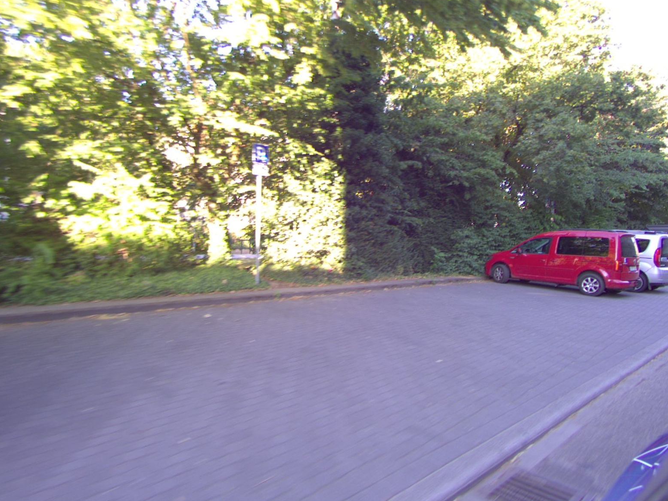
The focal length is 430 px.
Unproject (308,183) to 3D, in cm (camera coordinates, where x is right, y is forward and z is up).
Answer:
(-67, 1097, 167)

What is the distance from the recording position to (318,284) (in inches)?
425

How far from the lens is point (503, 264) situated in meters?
14.6

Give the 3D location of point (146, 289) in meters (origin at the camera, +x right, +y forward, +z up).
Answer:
(-3.55, 7.88, -0.72)

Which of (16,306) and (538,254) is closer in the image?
(16,306)

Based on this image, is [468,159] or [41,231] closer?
[41,231]

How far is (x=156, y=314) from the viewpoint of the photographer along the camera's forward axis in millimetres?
6768

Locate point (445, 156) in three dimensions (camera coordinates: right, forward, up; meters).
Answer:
(3.63, 14.33, 2.98)

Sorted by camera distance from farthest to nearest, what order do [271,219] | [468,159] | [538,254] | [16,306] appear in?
[468,159]
[538,254]
[271,219]
[16,306]

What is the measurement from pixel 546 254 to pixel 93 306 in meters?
12.5

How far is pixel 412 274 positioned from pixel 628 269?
18.8 ft

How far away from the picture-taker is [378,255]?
42.2 ft

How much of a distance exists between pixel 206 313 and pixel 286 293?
2444mm

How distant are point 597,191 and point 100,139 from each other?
22.7 metres

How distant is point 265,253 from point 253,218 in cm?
153

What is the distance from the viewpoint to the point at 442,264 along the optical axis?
597 inches

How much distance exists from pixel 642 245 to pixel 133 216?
13483 mm

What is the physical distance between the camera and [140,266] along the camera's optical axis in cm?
882

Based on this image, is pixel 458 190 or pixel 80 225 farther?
pixel 458 190

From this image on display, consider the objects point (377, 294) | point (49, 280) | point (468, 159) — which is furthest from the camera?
point (468, 159)

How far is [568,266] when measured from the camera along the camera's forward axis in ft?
42.8

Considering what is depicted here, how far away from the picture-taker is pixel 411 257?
46.8ft

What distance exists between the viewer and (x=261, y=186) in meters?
13.5
